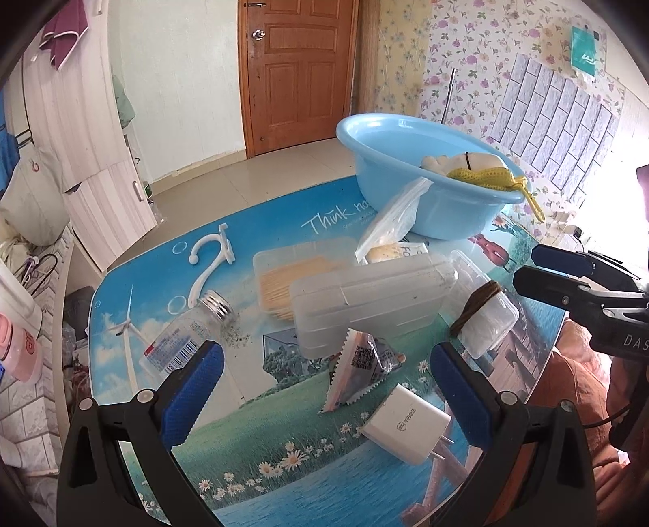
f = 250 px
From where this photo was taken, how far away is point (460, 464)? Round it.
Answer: roughly 12 cm
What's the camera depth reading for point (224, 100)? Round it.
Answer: roughly 118 cm
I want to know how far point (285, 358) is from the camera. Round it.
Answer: roughly 18 cm
